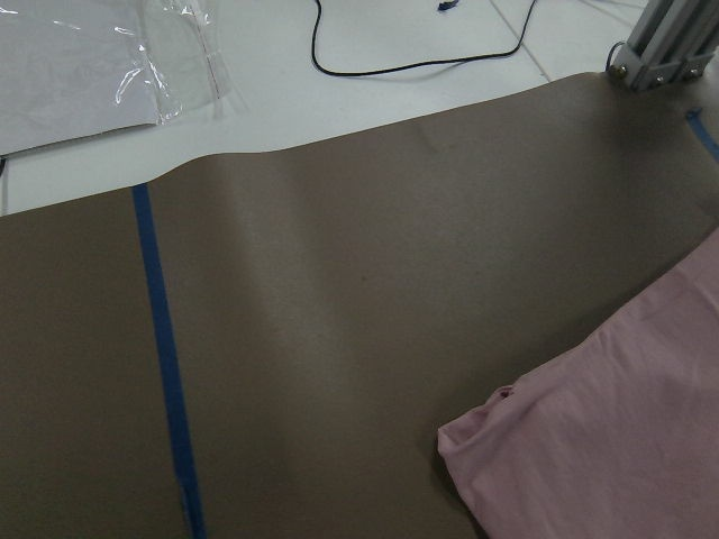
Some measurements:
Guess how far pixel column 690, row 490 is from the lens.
That's 266 mm.
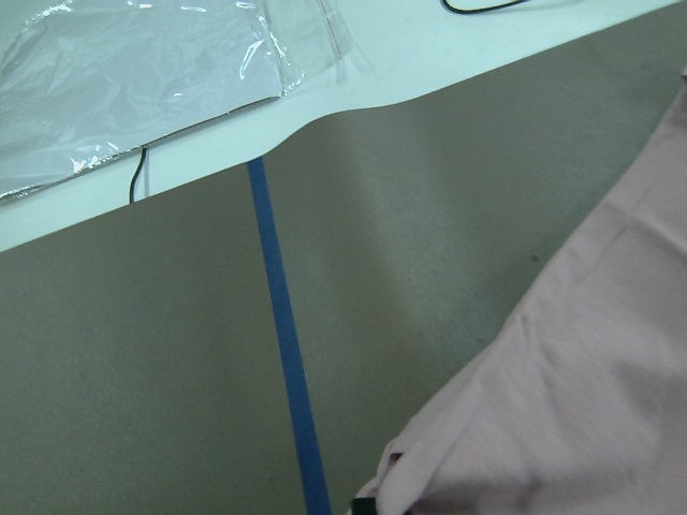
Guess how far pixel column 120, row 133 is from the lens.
That's 501 mm.
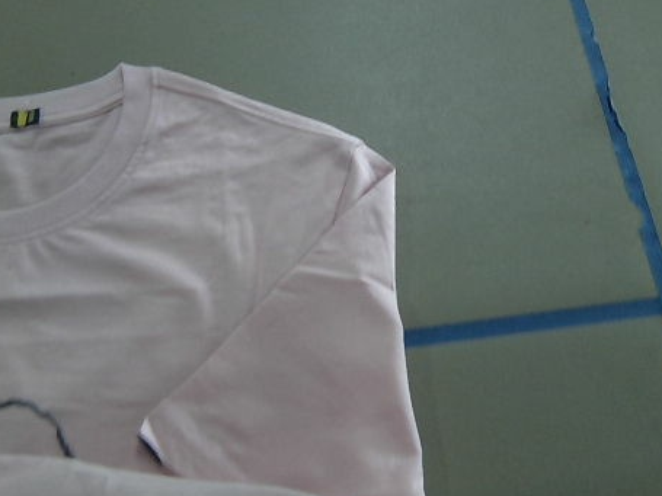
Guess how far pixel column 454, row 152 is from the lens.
That's 400 mm.
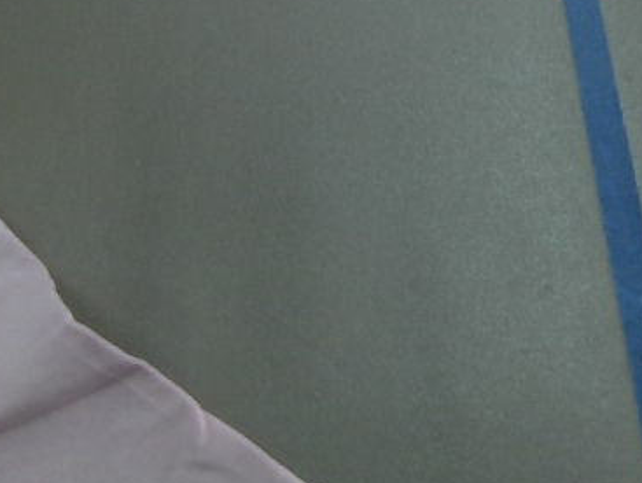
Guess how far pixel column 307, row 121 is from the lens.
That's 221 mm.
